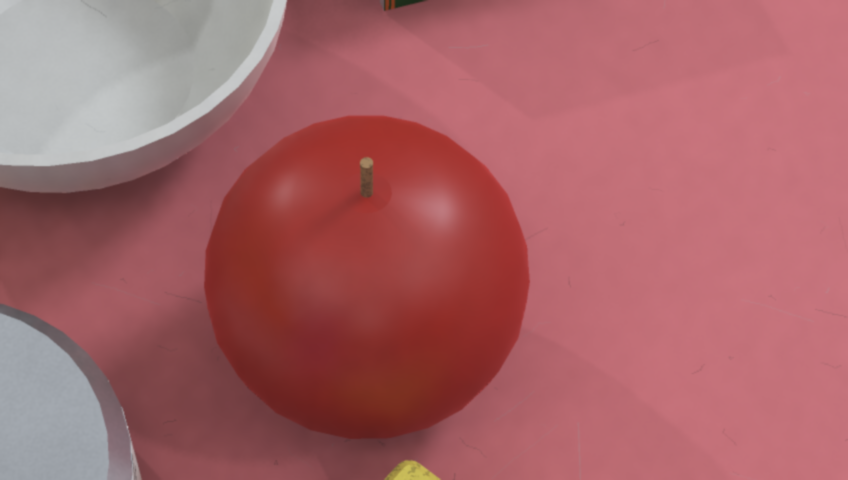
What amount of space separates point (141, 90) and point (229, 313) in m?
0.101

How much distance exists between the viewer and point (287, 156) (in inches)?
13.61

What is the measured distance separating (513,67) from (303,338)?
12.9 cm

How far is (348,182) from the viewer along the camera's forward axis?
336 mm

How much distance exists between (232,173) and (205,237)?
0.019 meters

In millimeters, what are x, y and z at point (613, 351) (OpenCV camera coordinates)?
(44, 26, 390)

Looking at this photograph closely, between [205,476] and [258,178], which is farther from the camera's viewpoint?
[205,476]

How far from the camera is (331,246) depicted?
330 mm

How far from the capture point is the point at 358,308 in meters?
0.328

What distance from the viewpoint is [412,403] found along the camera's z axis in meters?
0.340

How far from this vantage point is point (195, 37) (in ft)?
1.411

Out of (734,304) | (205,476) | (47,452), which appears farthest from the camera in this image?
(734,304)

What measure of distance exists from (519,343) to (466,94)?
7.3 cm

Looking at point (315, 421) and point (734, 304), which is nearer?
point (315, 421)

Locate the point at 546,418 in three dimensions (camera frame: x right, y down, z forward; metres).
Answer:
(0.027, 0.040, 0.380)

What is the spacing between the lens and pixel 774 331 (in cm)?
39.4

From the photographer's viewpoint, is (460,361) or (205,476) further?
(205,476)

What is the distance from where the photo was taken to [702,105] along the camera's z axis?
0.429m

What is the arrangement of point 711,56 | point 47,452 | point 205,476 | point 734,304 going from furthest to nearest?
point 711,56 → point 734,304 → point 205,476 → point 47,452

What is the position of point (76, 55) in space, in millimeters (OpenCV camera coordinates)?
(-88, -47, 428)

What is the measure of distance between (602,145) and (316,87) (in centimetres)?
7.4

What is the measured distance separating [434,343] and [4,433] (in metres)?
0.087

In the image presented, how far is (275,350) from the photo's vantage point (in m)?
0.336
